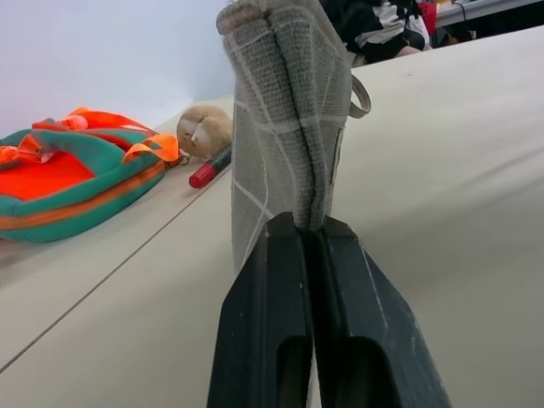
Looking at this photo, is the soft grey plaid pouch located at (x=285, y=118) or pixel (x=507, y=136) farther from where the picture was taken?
Pixel (x=507, y=136).
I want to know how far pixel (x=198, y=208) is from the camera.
~0.353 m.
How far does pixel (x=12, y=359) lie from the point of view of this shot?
~0.243 m.
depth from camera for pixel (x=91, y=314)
~0.256 m.
